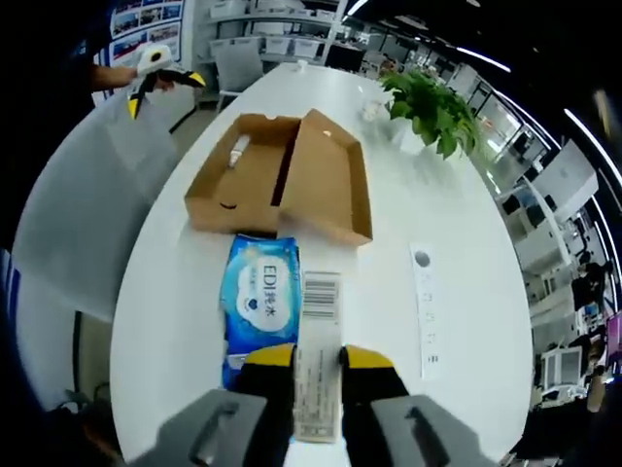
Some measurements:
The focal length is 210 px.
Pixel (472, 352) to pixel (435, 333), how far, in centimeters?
approx 14.2 centimeters
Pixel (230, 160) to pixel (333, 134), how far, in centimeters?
approx 25.8 centimeters
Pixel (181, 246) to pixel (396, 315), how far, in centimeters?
approx 40.7 centimeters
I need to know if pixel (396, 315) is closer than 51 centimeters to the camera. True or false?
true
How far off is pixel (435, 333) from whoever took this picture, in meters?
0.338 meters.
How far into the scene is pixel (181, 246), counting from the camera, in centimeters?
Pixel (181, 246) sits about 30.6 centimeters away.
